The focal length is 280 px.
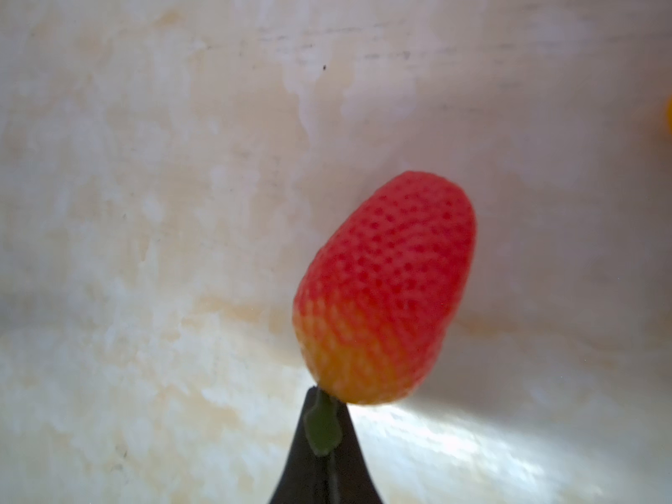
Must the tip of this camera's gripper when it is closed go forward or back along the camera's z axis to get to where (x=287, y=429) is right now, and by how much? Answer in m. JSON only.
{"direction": "forward", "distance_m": 0.028}

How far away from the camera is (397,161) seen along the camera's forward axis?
10.0 centimetres

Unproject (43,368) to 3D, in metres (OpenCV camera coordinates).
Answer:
(-0.198, 0.073, 0.186)

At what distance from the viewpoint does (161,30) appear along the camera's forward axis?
12.9 centimetres

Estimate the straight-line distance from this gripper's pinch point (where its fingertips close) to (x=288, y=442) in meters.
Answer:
0.045

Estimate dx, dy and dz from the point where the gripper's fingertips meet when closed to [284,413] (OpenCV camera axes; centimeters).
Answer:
(-2.0, 1.8, 2.8)

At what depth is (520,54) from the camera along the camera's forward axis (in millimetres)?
86

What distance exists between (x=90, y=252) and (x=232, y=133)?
0.117 meters

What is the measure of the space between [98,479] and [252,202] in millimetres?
198

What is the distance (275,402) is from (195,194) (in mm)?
96

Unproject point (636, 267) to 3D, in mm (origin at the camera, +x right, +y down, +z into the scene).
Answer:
(84, 4, 82)

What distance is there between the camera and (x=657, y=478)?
0.085m

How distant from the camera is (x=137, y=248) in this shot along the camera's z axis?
0.146 m

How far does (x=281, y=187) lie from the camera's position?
0.116m

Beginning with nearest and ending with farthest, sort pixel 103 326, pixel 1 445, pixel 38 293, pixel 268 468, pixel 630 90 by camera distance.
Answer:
pixel 630 90
pixel 268 468
pixel 103 326
pixel 38 293
pixel 1 445

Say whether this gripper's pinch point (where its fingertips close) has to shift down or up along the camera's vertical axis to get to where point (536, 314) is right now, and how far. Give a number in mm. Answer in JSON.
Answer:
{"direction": "up", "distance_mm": 30}

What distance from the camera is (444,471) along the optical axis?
0.104m

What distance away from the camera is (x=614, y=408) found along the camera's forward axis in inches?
3.42

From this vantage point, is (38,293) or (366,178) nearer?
(366,178)

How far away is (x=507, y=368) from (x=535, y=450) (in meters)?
0.025

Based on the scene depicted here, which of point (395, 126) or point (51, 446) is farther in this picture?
point (51, 446)

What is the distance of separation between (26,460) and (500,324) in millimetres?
327

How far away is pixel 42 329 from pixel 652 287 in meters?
0.305

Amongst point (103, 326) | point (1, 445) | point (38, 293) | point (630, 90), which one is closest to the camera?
point (630, 90)

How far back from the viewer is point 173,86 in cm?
13.0

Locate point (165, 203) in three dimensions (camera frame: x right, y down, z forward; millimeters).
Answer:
(-85, -23, 137)
